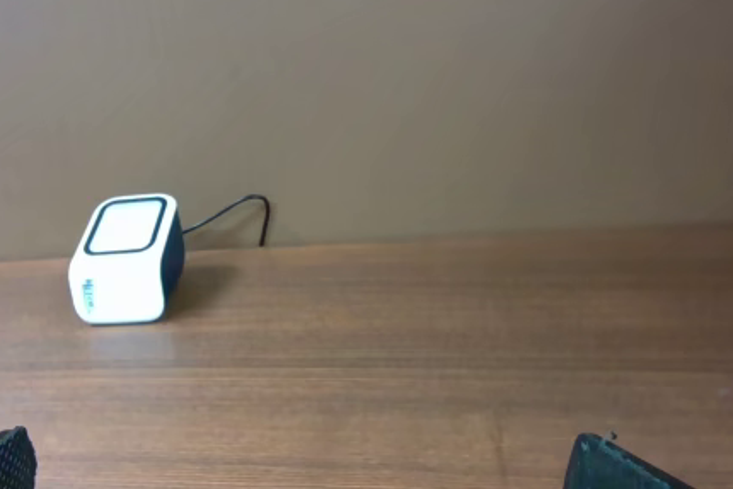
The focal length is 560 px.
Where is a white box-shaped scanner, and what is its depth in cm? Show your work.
Location: (128, 254)
Edge pixels: (72, 258), (183, 258)
Size in pixels = 183 - 72 = 111 px
Real size ~ 10.4 cm
Distance = focal length * real size / size in pixels = 560 * 10.4 / 111 = 52.5 cm
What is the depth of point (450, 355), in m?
0.42
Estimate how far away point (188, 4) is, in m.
0.54
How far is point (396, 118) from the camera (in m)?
0.56
